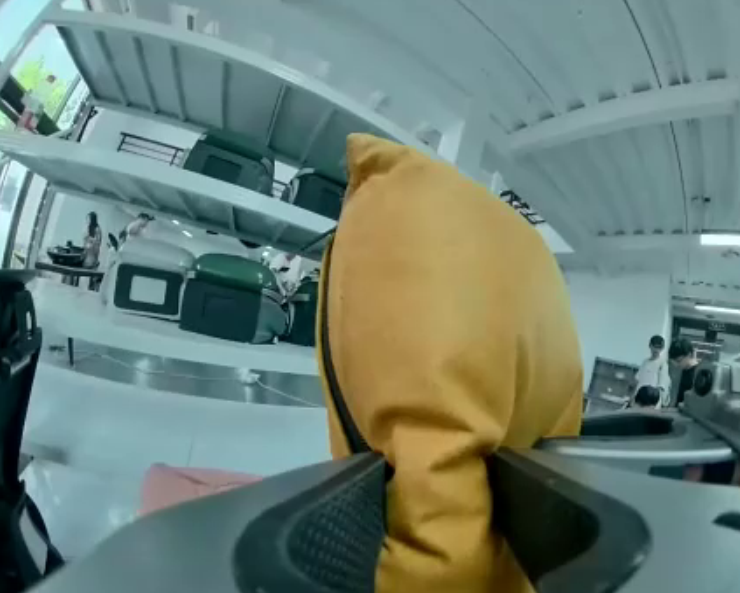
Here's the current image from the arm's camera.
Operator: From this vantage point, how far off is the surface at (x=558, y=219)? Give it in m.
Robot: Approximately 2.145 m.
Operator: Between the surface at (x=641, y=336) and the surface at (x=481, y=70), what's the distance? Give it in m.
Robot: approx 3.731 m
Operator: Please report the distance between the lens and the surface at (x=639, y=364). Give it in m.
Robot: I'd say 2.308 m.
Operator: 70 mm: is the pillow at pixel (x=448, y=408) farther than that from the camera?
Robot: yes
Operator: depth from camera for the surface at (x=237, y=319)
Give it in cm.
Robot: Roughly 78.1 cm.
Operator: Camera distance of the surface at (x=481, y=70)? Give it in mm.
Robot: Approximately 1270 mm.
